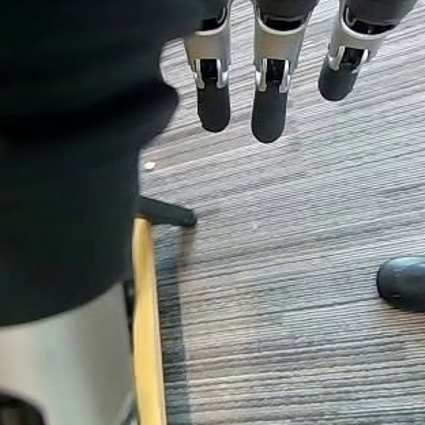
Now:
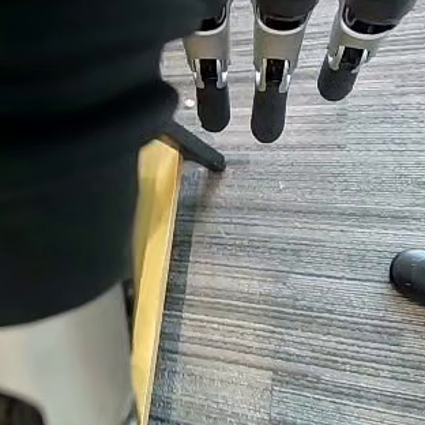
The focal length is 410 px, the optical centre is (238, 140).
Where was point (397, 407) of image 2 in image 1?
[418, 423]
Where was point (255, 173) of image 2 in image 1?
[227, 219]
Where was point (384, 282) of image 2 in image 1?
[375, 298]
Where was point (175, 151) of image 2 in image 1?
[142, 221]
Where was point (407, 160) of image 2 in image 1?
[366, 172]
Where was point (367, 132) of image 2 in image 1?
[322, 155]
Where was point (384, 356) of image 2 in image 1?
[393, 373]
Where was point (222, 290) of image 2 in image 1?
[221, 347]
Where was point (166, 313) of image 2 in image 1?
[170, 386]
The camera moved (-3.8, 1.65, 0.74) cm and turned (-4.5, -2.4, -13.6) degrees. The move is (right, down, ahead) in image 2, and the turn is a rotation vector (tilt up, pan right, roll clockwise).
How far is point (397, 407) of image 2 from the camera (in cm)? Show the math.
Same point in image 1: (418, 423)
Lens distortion: small
With the camera's turn undone = (418, 423) rotated by (4.5, 2.4, 13.6) degrees = (363, 416)
Shift in x = 363 - 397 = -34 px
Pixels from centre = 363 - 238 = 125 px
Depth = (focal length · move right - pixels from centre · move ahead) / shift = (410 · (-3.8) - 125 · 0.74) / (-34) = (-1558 - 92.5) / (-34) = -1650.5 / (-34) = 48.5 cm
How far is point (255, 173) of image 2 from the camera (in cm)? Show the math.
Same point in image 1: (227, 219)
Lens distortion: small
With the camera's turn undone = (227, 219) rotated by (4.5, 2.4, 13.6) degrees = (230, 184)
Shift in x = 230 - 255 = -25 px
Pixels from centre = 230 - 238 = -8 px
Depth = (focal length · move right - pixels from centre · move ahead) / shift = (410 · (-3.8) - (-8) · 0.74) / (-25) = (-1558 - (-5.92)) / (-25) = -1552.08 / (-25) = 62.1 cm
